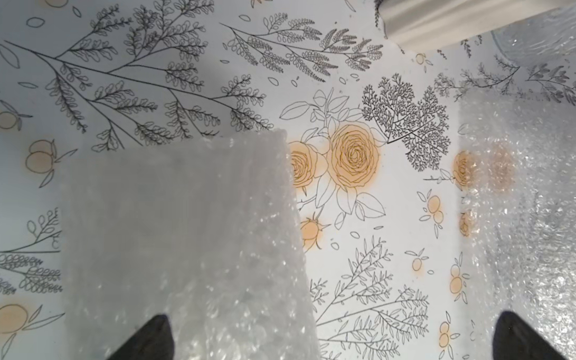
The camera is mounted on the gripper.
Depth of the surface at (541, 97) minus depth of the surface at (319, 247)?
87 millimeters
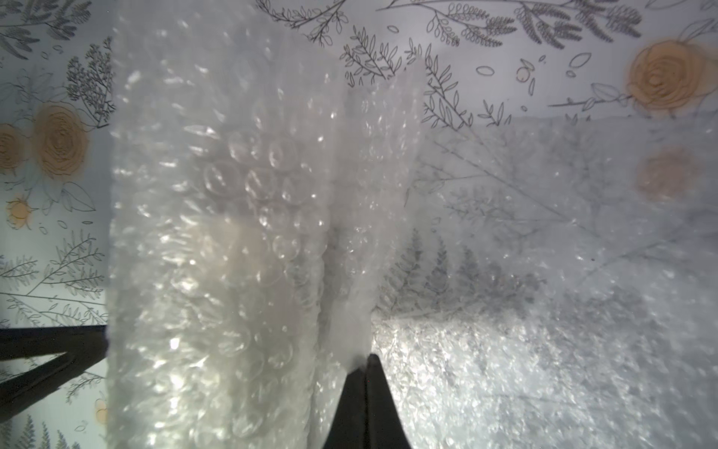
Depth of the surface at (92, 134) minus depth of the surface at (514, 241)?
29 millimeters
